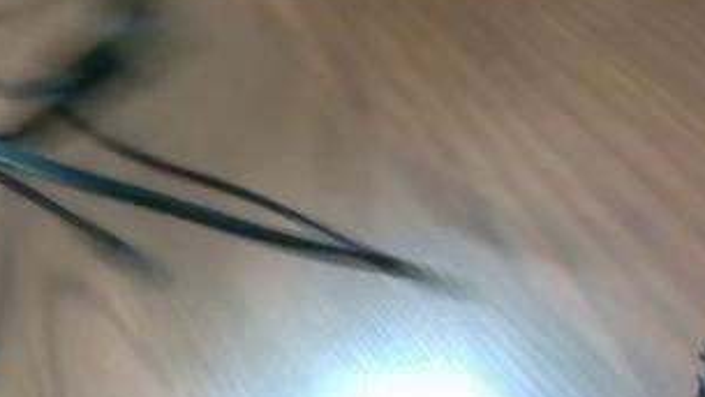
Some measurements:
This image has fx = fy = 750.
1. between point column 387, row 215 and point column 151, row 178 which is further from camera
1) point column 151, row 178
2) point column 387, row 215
1
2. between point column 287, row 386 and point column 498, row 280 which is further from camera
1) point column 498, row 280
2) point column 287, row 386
2
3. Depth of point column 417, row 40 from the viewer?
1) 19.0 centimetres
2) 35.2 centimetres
2
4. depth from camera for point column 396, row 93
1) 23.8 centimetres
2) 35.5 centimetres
2
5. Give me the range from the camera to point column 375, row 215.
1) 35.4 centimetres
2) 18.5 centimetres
1
